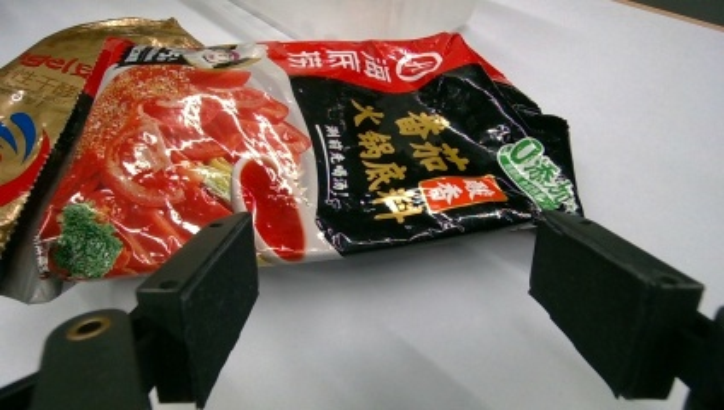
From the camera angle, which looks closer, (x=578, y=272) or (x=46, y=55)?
(x=578, y=272)

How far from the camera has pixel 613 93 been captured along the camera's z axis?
0.246 metres

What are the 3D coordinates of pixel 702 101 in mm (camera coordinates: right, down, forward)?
(224, -68, 242)

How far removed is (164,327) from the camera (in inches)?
2.39

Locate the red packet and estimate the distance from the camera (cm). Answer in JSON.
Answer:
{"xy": [325, 146], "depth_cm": 16.2}

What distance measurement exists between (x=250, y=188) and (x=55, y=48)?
6.25 inches

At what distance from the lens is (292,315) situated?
0.462 ft

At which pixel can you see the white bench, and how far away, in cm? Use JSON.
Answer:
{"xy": [649, 110], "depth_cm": 23.5}

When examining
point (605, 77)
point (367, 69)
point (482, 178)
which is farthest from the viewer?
point (605, 77)

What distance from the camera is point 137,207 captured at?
126mm

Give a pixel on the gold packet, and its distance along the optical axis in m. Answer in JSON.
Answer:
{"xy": [33, 110], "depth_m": 0.170}

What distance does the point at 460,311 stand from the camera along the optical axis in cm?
14.4

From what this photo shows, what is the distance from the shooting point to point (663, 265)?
2.65 inches

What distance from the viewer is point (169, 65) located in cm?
17.0

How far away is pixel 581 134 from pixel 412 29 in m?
0.123

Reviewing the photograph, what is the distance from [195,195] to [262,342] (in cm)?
5.8

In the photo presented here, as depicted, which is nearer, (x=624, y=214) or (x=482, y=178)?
(x=482, y=178)

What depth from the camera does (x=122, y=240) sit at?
0.399 feet

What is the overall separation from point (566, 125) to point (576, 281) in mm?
120

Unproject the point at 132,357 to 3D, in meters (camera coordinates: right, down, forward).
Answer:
(-0.031, 0.021, 0.050)
